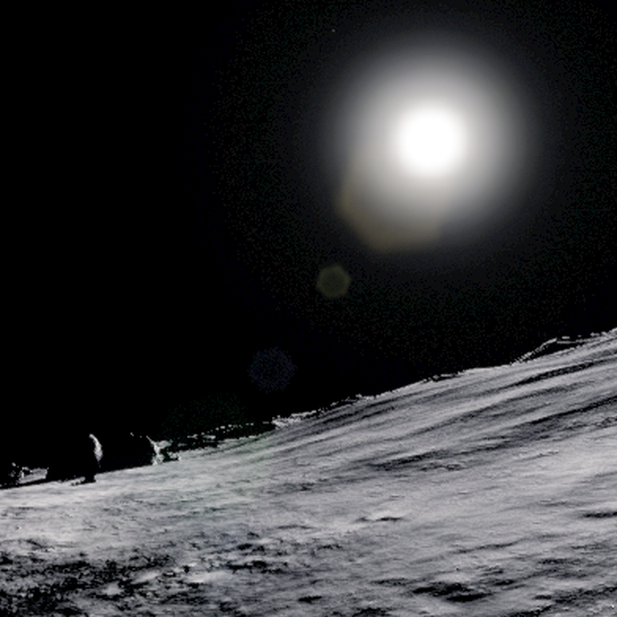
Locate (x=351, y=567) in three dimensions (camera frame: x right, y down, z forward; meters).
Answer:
(1.19, 7.20, 13.66)

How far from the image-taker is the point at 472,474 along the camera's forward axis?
21.4 m

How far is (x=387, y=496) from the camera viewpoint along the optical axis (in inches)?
849

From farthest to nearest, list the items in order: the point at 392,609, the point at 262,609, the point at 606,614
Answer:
the point at 262,609 > the point at 392,609 > the point at 606,614

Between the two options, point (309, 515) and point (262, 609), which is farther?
point (309, 515)

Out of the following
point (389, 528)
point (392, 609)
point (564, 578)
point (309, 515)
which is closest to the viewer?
point (564, 578)

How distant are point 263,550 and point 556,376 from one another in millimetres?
50214

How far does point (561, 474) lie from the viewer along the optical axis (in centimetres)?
1712

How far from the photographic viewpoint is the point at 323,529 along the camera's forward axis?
1871 cm

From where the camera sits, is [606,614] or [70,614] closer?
[606,614]

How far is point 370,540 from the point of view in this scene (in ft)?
51.4

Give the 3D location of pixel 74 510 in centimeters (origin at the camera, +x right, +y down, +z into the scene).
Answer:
(-1843, 1618, 3923)

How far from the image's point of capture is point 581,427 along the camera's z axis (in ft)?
82.2

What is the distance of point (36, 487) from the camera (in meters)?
70.6

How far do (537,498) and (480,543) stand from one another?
3687 mm

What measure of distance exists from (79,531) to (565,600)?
30.8 metres

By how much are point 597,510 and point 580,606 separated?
510 cm

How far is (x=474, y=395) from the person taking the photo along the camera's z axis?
64704 mm

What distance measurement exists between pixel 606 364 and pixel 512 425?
31.0m

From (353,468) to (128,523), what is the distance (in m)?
14.4

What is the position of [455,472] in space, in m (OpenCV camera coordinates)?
(6.71, 7.64, 22.79)

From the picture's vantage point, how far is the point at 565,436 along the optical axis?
2421 cm

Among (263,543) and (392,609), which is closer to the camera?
(392,609)
